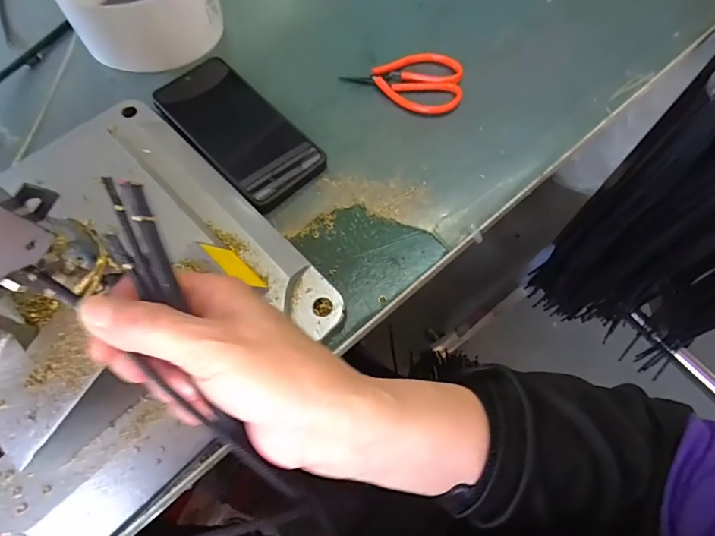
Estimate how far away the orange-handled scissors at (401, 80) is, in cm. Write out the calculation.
Opposite edges: (338, 78), (462, 78)
Physical size parallel to the image plane ≈ 11.7 cm
Apparent size = 462 − 338 = 124 px
Focal length ≈ 450 px
Distance = focal length × physical size ÷ apparent size = 450 × 11.7 ÷ 124 = 42.5 cm
